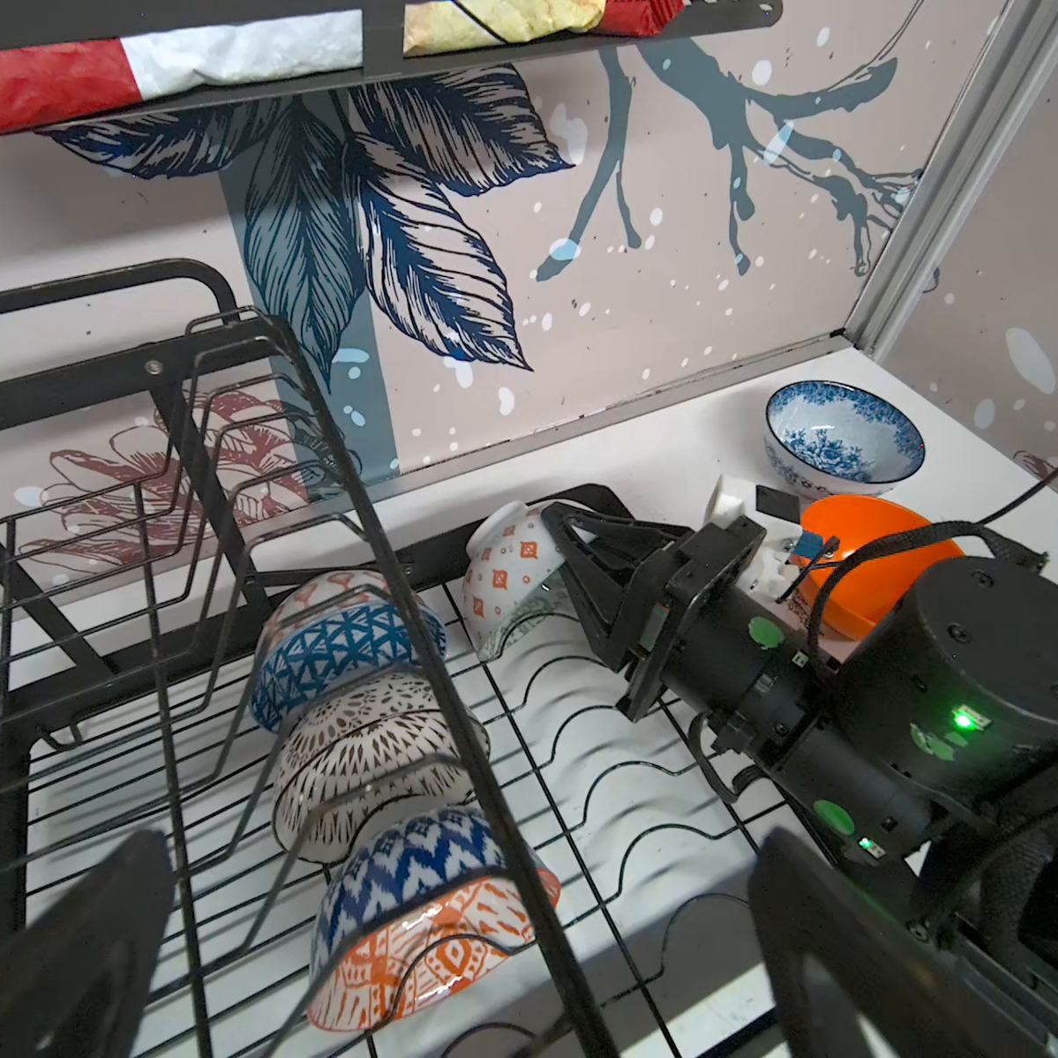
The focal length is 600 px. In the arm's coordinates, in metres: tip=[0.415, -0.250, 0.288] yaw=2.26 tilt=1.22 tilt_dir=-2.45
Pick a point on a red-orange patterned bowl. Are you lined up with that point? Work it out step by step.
Red-orange patterned bowl: pixel (416, 923)
Going straight down, the gripper lands at: (451, 1026)
Gap right in the picture ≈ -0.014 m
Gap up in the picture ≈ 0.021 m
Picture right, in the arm's axes = (cos(yaw), sin(yaw)) = (cos(2.26), sin(2.26)) = (-0.636, 0.772)
Picture up, in the arm's axes = (-sin(yaw), cos(yaw)) = (-0.772, -0.636)
Move = gap right × picture right + gap up × picture up = -0.014 × (-0.636, 0.772) + 0.021 × (-0.772, -0.636) = (-0.007, -0.024) m
New position = tip + move = (0.415, -0.250) + (-0.007, -0.024) = (0.408, -0.274) m
Distance to move = √((-0.007)² + (-0.024)²) = 0.025 m
Lined up (within 0.02 m)? 0.025 ≥ 0.02, so no
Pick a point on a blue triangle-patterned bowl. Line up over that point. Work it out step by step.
Blue triangle-patterned bowl: pixel (336, 641)
Going straight down, the gripper lands at: (451, 1026)
Gap right in the picture ≈ -0.061 m
Gap up in the picture ≈ 0.138 m
Picture right, in the arm's axes = (cos(yaw), sin(yaw)) = (cos(2.26), sin(2.26)) = (-0.636, 0.772)
Picture up, in the arm's axes = (-sin(yaw), cos(yaw)) = (-0.772, -0.636)
Move = gap right × picture right + gap up × picture up = -0.061 × (-0.636, 0.772) + 0.138 × (-0.772, -0.636) = (-0.068, -0.135) m
New position = tip + move = (0.415, -0.250) + (-0.068, -0.135) = (0.347, -0.385) m
Distance to move = √((-0.068)² + (-0.135)²) = 0.151 m
Already lined up (within 0.02 m)? 0.151 ≥ 0.02, so no
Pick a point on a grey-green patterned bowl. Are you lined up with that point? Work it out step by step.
Grey-green patterned bowl: pixel (504, 566)
Going straight down, the gripper lands at: (451, 1026)
Gap right in the picture ≈ 0.029 m
Gap up in the picture ≈ 0.186 m
Picture right, in the arm's axes = (cos(yaw), sin(yaw)) = (cos(2.26), sin(2.26)) = (-0.636, 0.772)
Picture up, in the arm's axes = (-sin(yaw), cos(yaw)) = (-0.772, -0.636)
Move = gap right × picture right + gap up × picture up = 0.029 × (-0.636, 0.772) + 0.186 × (-0.772, -0.636) = (-0.162, -0.096) m
New position = tip + move = (0.415, -0.250) + (-0.162, -0.096) = (0.253, -0.346) m
Distance to move = √((-0.162)² + (-0.096)²) = 0.188 m
Lined up (within 0.02 m)? 0.188 ≥ 0.02, so no
